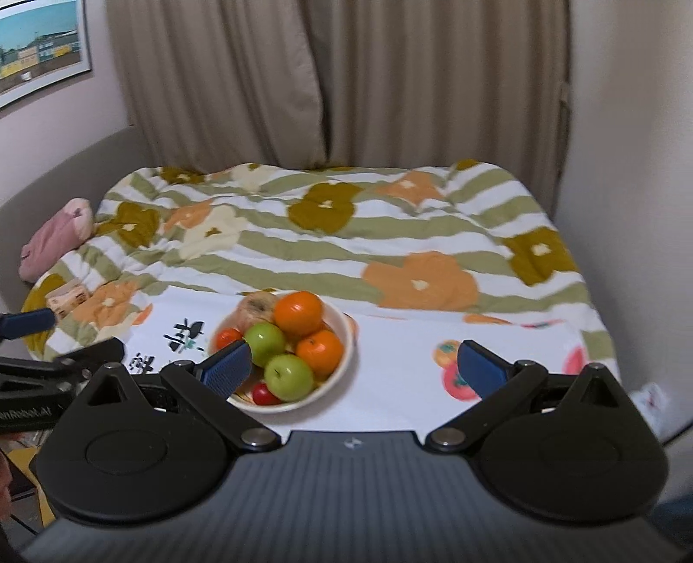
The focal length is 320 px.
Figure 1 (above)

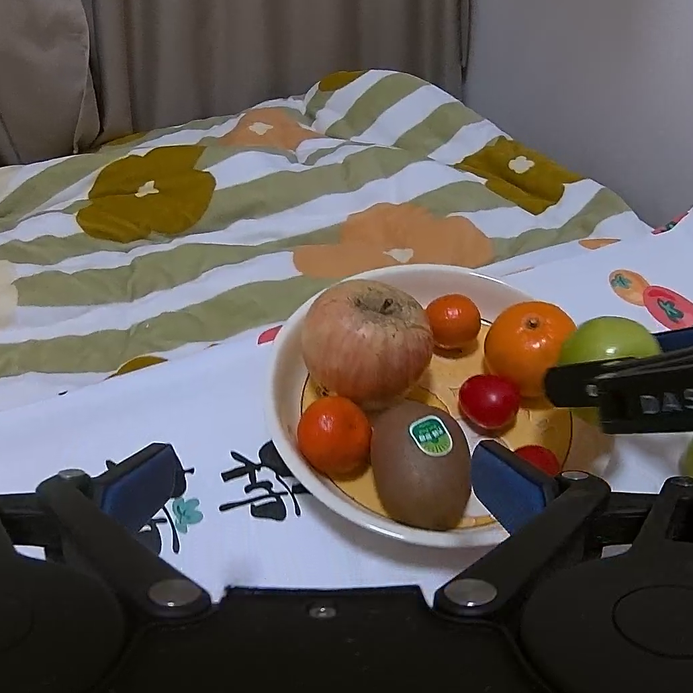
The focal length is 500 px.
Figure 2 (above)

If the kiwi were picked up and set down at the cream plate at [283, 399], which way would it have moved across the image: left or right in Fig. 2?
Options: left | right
left
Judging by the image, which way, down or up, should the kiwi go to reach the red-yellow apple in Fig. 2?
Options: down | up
up
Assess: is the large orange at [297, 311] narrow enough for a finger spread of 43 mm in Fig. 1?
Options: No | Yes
No
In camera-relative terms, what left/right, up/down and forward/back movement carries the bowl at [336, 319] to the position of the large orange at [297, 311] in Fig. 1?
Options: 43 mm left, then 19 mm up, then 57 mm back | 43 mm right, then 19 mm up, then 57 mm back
43 mm left, then 19 mm up, then 57 mm back
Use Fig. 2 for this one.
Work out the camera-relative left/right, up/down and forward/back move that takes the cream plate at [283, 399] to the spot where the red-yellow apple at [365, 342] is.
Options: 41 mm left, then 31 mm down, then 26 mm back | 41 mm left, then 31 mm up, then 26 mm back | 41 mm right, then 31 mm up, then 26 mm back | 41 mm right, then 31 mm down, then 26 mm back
41 mm right, then 31 mm up, then 26 mm back
